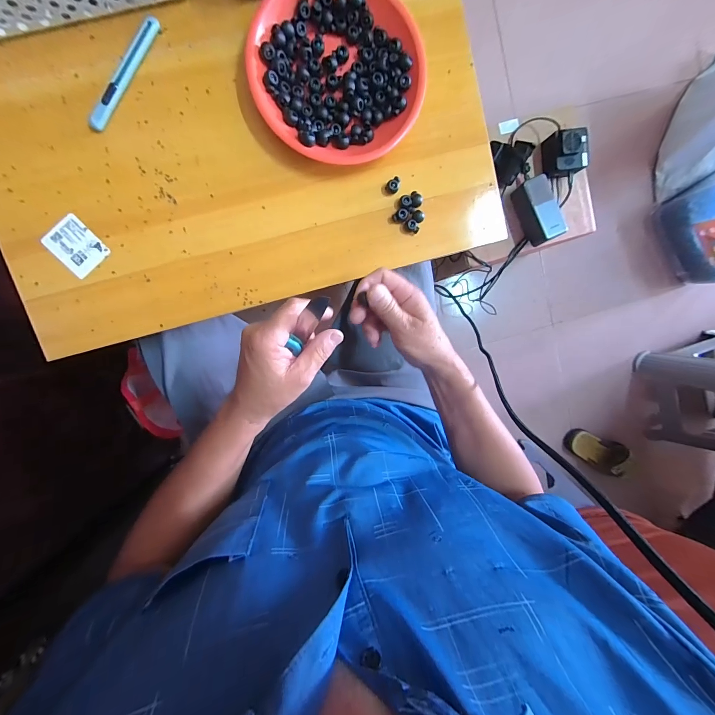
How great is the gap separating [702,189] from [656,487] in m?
0.977

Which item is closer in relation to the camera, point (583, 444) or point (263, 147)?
point (263, 147)

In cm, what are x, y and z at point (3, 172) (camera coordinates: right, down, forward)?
(-39.6, -20.7, 34.4)

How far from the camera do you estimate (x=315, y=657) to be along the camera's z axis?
0.524 feet

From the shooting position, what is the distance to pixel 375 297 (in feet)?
1.054

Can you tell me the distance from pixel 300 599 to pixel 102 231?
1.423 ft

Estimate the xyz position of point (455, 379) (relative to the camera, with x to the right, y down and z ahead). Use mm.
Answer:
(113, 26, 354)

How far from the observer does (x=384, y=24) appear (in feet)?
1.160

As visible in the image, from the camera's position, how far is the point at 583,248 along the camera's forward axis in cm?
103.2

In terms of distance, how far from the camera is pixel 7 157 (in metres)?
0.345

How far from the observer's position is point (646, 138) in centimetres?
97.6

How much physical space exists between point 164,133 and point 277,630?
491 millimetres

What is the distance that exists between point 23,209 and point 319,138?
34.6 centimetres

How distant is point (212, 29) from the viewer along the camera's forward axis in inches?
13.75

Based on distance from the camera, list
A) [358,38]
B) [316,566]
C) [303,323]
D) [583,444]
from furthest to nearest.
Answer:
[583,444] > [358,38] > [303,323] > [316,566]

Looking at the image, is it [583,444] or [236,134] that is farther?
[583,444]

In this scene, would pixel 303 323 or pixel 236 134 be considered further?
pixel 236 134

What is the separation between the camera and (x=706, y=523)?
1.013m

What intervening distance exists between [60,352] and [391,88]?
0.506m

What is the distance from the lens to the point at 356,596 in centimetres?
19.9

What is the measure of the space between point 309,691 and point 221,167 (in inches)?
18.47

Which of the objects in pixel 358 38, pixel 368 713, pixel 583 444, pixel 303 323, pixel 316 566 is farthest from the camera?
pixel 583 444

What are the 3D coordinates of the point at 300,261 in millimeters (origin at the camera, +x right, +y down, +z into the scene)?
(-72, -122, 388)
